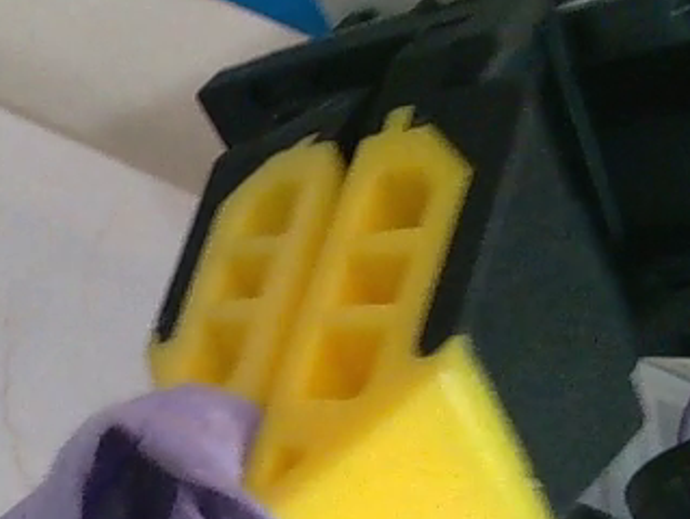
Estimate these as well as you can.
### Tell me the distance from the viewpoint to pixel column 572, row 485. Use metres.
about 0.117 m

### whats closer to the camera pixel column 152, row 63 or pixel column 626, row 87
pixel column 626, row 87

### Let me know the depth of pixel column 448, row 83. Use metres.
about 0.122 m

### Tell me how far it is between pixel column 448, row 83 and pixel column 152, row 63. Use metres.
about 0.570 m

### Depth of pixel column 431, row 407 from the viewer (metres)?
about 0.096 m

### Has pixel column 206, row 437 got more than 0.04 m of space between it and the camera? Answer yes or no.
yes

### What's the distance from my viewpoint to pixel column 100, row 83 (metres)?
about 0.668 m

